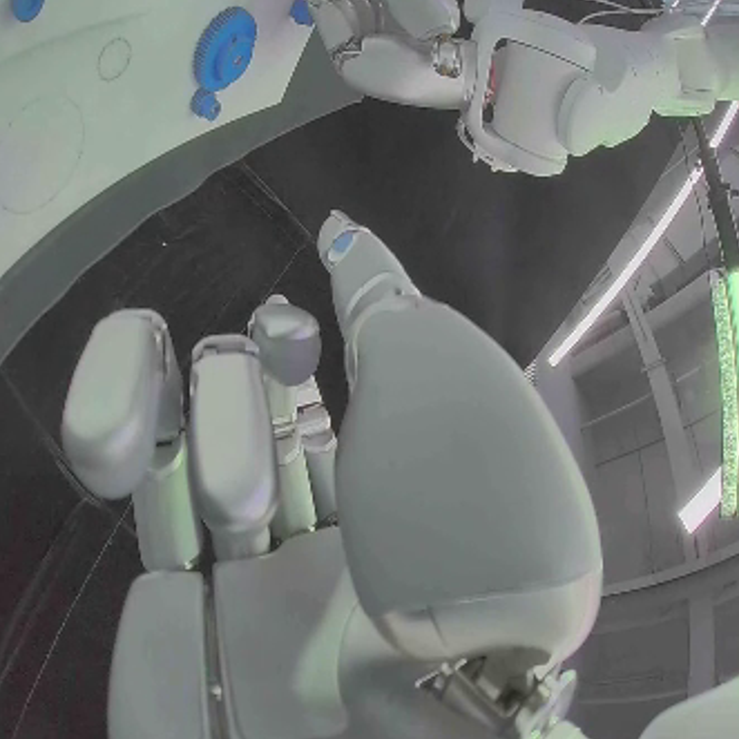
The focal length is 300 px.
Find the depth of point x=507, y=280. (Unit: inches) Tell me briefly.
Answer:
The distance between the lens and point x=507, y=280 is 42.6 in.
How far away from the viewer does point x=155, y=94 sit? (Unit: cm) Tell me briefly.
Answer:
The distance from the camera to point x=155, y=94 is 14.9 cm.
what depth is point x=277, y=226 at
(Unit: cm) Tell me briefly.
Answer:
The estimated depth of point x=277, y=226 from the camera is 89.5 cm.
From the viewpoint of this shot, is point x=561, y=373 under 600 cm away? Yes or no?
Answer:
Yes
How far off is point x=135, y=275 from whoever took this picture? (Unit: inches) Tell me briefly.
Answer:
Point x=135, y=275 sits 23.7 in from the camera.
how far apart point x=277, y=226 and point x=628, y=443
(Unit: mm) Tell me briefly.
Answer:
Between point x=277, y=226 and point x=628, y=443, the distance is 3019 mm.
